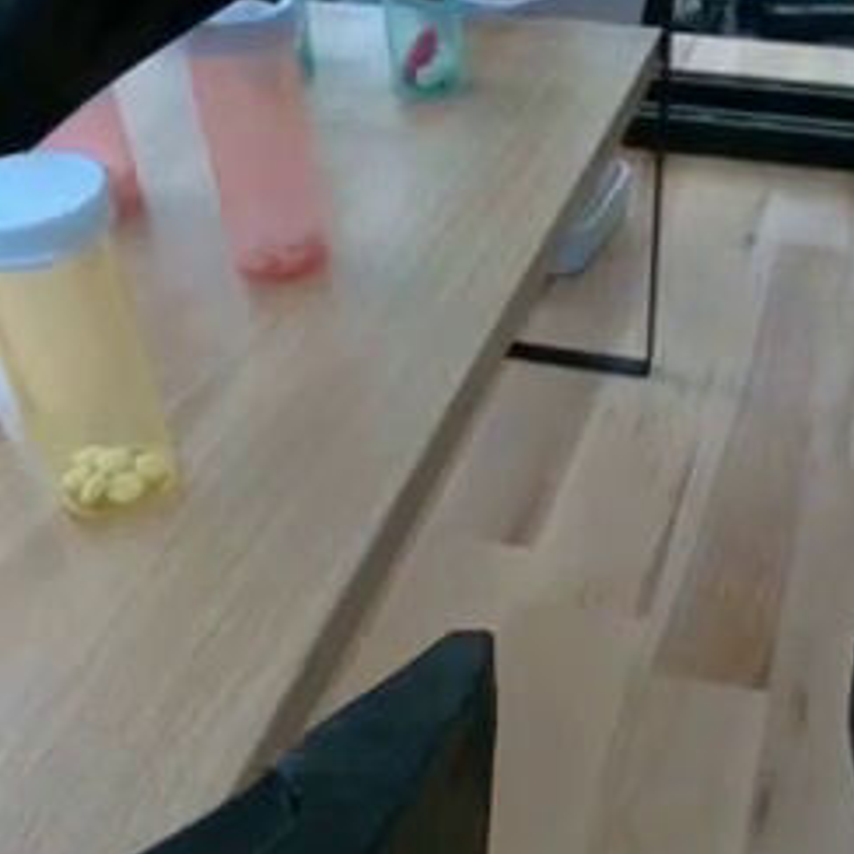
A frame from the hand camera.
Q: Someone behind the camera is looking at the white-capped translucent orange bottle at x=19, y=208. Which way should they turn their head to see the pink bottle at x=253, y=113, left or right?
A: right
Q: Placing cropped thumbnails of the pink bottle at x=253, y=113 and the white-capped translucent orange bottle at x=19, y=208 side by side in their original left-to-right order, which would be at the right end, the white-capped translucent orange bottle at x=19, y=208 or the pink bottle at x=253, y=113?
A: the pink bottle
